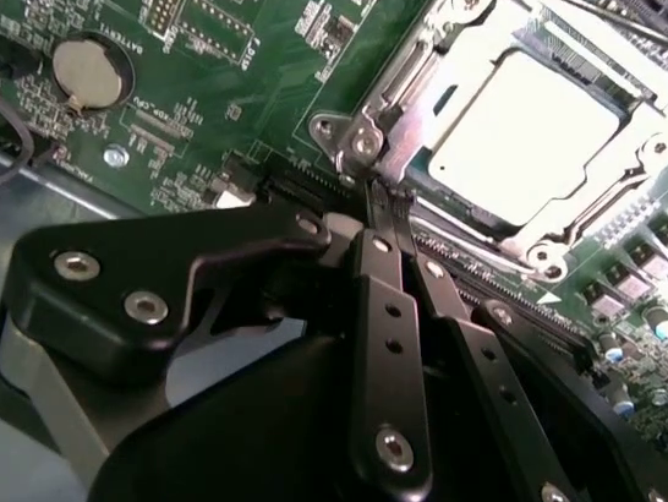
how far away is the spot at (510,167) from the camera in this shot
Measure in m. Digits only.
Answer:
0.139
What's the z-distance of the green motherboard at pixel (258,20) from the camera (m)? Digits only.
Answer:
0.130
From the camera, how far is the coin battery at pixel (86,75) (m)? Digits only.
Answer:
0.138
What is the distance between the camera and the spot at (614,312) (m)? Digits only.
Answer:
0.169
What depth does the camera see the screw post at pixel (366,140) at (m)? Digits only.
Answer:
0.141
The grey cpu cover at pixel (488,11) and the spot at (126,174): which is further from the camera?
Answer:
spot at (126,174)
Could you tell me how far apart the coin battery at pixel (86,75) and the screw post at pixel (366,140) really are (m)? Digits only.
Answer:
0.083
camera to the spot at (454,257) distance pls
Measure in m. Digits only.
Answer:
0.169
